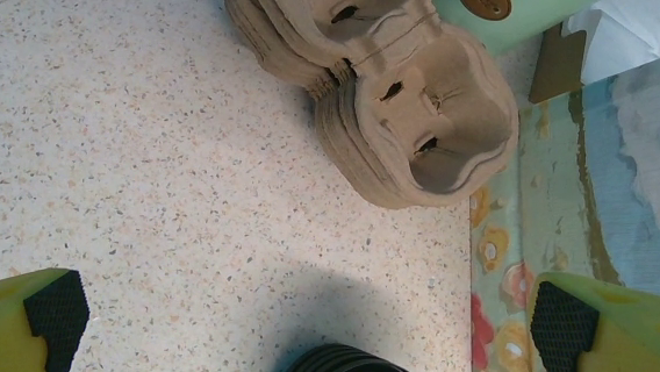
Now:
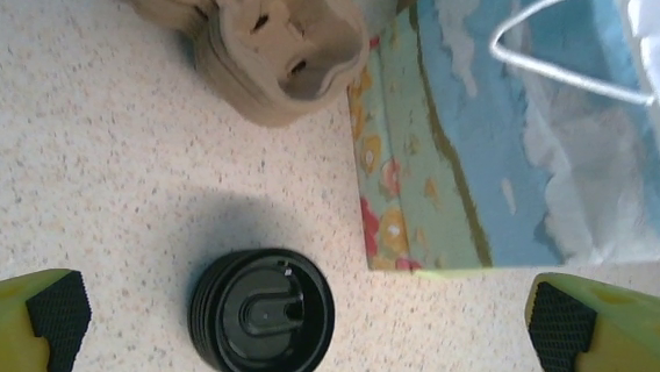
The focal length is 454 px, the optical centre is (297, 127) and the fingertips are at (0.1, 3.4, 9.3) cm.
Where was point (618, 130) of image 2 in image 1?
out of view
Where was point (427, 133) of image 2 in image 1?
[582, 253]
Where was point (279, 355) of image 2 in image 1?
out of view
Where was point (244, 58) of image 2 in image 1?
[377, 138]
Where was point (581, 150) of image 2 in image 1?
out of view
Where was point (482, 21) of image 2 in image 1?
out of view
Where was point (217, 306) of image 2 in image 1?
out of view
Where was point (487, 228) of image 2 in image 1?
out of view
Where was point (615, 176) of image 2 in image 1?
out of view
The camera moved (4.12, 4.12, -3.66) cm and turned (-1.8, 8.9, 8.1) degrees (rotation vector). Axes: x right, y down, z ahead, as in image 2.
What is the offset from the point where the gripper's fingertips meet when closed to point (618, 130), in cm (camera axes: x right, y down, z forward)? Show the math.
In image 1: out of view, so can't triangulate
Depth by eye ≈ 20.8 cm
Right of the camera ≈ 14.9 cm
Down from the camera ≈ 0.2 cm
Offset = (right, down, depth) - fingertips = (14.9, 0.2, 20.8) - (0.1, 3.4, 9.3) = (14.8, -3.2, 11.5) cm
Is that point where the fingertips would close? no
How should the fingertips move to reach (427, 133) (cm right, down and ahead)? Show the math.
In image 1: (582, 253)
Lens distortion: small
Corrected for the turn = (582, 253) rotated by (1.8, -8.9, -8.1) degrees = (503, 195)
Parallax in x = 503 - 427 = 76 px
Pixels from centre = 503 - 297 = 206 px
Depth = (focal length · move right - pixels from centre · move ahead) / parallax = (454 · 4.12 - 206 · (-3.66)) / 76 = (1870.48 - (-753.96)) / 76 = 2624.44 / 76 = 34.5 cm
Right of the camera = (x - centre x) · depth / focal length = (427 - 297) · 34.5 / 454 = 9.9 cm
Down from the camera = (y - centre y) · depth / focal length = (133 - 127) · 34.5 / 454 = 0.5 cm
Offset = (right, down, depth) - fingertips = (9.9, 0.5, 34.5) - (0.1, 3.4, 9.3) = (9.8, -2.9, 25.2) cm
Is that point where the fingertips would close? no
